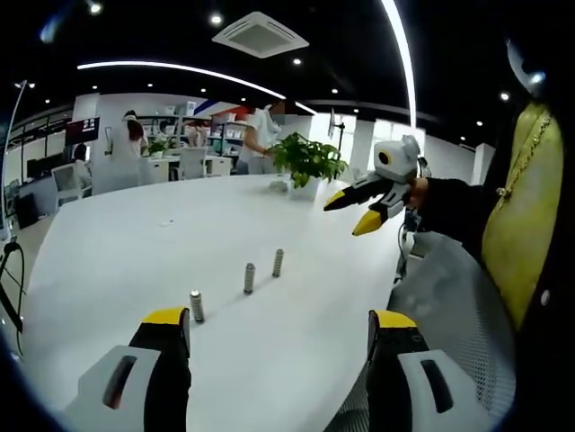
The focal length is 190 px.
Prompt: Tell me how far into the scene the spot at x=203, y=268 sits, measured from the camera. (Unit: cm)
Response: 34.4

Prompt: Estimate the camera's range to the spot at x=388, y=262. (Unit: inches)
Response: 18.3

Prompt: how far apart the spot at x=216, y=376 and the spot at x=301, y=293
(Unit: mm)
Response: 205

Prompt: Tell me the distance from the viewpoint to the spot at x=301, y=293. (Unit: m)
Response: 0.323

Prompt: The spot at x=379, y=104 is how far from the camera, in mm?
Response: 3585

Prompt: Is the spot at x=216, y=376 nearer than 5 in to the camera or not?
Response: No.

